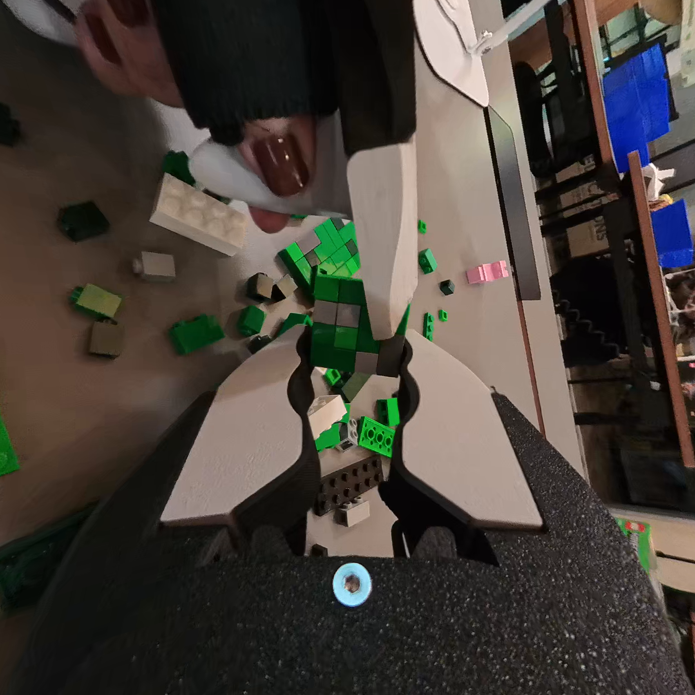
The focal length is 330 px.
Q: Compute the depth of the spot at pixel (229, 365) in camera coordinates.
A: Approx. 0.138 meters.
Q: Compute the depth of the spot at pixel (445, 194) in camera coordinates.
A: Approx. 0.305 meters.
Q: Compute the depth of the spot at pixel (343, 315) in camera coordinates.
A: Approx. 0.111 meters.
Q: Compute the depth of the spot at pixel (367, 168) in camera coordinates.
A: Approx. 0.074 meters.
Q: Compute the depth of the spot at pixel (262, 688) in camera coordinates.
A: Approx. 0.039 meters.
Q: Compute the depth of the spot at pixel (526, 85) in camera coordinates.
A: Approx. 1.813 meters.
